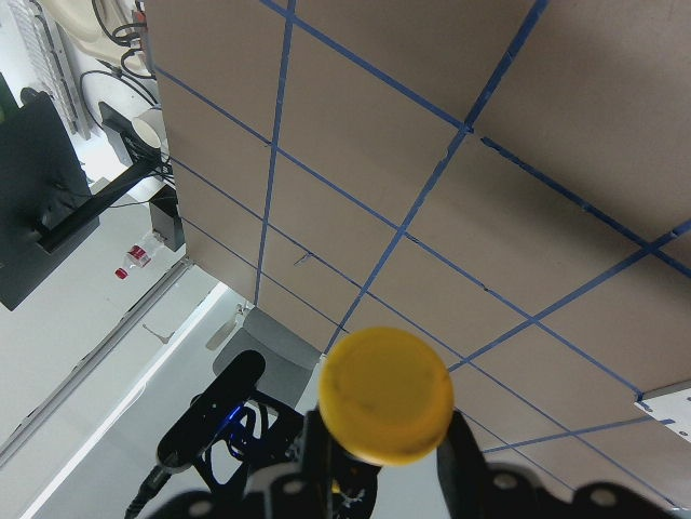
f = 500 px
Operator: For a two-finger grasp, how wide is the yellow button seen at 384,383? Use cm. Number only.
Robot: 3.9
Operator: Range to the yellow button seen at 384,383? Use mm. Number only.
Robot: 147
